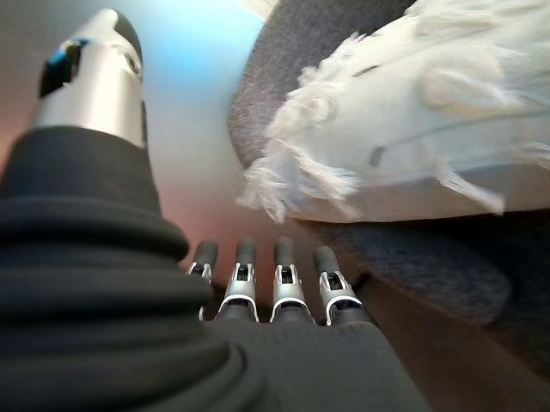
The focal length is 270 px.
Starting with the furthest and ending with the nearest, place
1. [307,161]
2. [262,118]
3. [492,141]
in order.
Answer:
[262,118] > [307,161] > [492,141]

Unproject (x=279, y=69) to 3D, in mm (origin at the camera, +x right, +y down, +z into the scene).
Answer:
(57, -291, 629)

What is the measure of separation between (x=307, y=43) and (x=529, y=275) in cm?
57.8

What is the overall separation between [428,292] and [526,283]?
0.366 feet

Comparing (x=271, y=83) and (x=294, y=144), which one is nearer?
(x=294, y=144)

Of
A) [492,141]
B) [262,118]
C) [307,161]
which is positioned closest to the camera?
[492,141]

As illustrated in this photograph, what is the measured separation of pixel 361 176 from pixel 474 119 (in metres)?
0.088

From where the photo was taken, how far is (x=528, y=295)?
29.3 cm

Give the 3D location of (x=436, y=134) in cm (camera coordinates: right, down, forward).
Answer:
(14.1, -4.6, 21.2)

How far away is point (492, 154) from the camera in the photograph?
7.58 inches

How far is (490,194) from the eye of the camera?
0.206 meters

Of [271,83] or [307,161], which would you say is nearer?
[307,161]

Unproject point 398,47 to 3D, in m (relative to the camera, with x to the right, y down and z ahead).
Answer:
(0.126, -0.129, 0.240)

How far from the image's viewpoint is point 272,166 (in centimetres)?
29.6

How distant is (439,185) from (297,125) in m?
0.141

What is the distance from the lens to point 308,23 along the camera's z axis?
2.042 ft

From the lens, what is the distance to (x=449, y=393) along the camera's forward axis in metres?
0.612

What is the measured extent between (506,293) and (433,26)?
301 mm

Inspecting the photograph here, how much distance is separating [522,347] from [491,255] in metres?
0.098

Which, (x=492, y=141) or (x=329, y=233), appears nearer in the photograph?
(x=492, y=141)

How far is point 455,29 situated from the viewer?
0.209 meters

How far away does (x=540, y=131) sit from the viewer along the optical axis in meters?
0.174

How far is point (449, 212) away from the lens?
0.238m
